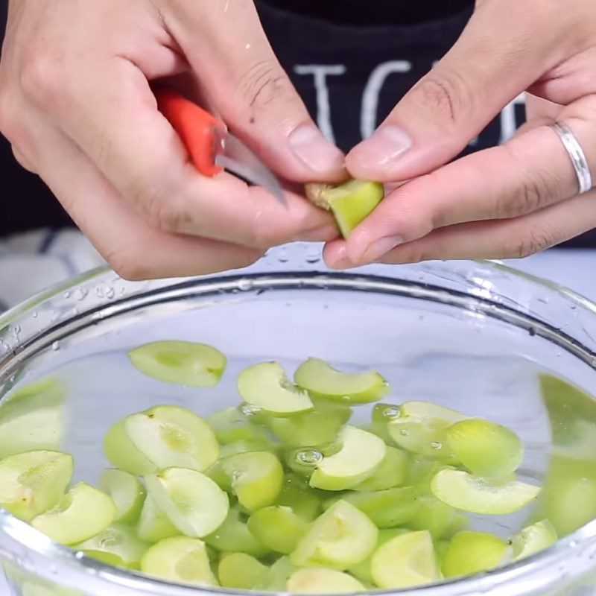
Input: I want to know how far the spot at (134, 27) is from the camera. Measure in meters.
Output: 0.434 m
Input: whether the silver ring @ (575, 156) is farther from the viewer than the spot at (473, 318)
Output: no
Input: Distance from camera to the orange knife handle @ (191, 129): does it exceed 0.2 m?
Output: yes
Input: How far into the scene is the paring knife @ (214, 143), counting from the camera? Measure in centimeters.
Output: 40.2 cm
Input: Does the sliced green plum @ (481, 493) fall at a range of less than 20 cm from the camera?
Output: no
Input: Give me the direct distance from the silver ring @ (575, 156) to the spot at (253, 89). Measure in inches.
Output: 4.1 in
